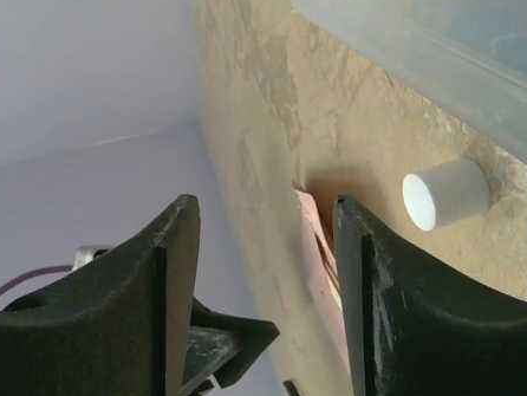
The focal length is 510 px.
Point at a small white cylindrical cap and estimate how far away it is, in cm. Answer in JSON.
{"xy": [444, 190], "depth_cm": 16.0}
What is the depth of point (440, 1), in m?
0.163
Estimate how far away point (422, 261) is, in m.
0.090
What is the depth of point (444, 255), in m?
0.203
